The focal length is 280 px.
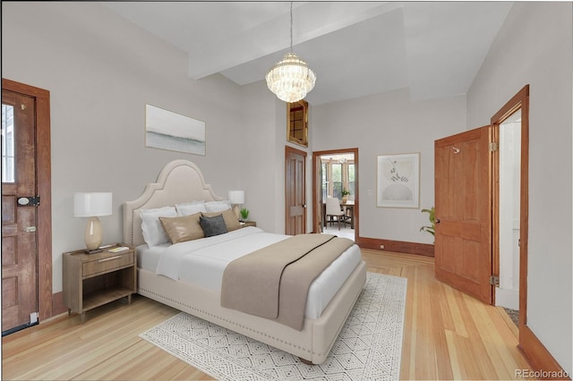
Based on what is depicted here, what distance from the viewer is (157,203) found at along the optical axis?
11.5 ft

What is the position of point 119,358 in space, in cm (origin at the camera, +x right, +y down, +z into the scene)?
(-125, 126, 211)

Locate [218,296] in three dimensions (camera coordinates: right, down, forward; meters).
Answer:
(-0.58, 0.90, 2.39)

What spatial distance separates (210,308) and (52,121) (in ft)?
7.42

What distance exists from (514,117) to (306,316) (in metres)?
2.76

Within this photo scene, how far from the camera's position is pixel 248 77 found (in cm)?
468

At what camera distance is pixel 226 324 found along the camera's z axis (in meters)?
2.35

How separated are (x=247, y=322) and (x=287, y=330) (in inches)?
14.5

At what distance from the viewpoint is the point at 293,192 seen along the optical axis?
17.6 ft

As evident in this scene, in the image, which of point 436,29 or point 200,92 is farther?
point 200,92

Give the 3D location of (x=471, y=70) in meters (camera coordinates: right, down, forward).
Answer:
(2.43, -1.58, 3.71)

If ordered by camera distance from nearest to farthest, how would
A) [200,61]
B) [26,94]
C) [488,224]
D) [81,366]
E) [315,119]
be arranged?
[81,366] → [26,94] → [488,224] → [200,61] → [315,119]

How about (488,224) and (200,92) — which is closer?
(488,224)

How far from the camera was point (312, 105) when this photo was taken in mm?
6012

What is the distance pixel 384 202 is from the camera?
5.27 m

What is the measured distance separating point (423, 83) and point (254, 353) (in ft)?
13.7

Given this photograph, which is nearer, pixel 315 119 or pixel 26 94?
pixel 26 94

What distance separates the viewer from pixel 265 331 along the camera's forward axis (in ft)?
7.07

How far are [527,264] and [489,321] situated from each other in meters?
0.79

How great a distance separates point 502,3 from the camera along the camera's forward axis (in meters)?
2.45

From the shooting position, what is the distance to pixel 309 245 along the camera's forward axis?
281cm

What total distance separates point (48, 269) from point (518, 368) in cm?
393

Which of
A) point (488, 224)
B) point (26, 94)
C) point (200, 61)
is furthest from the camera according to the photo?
point (200, 61)
